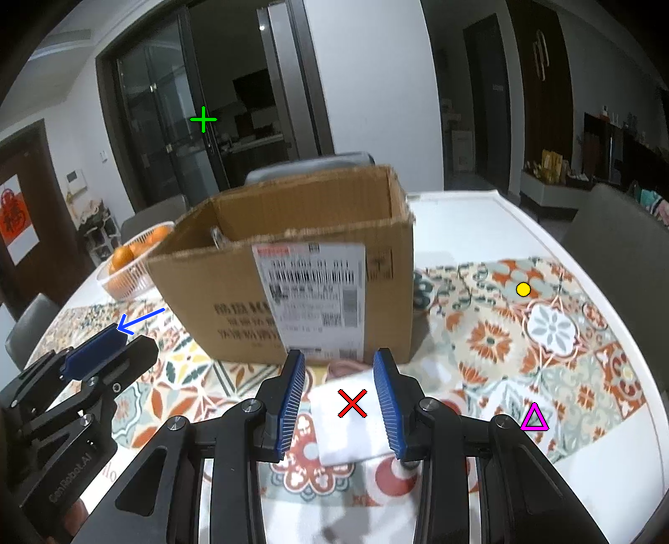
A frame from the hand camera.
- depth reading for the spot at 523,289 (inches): 10.8
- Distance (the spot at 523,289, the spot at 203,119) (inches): 67.2
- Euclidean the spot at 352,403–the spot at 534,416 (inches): 6.6
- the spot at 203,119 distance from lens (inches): 45.3
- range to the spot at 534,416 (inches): 6.2
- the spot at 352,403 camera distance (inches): 7.5
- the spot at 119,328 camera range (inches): 4.9
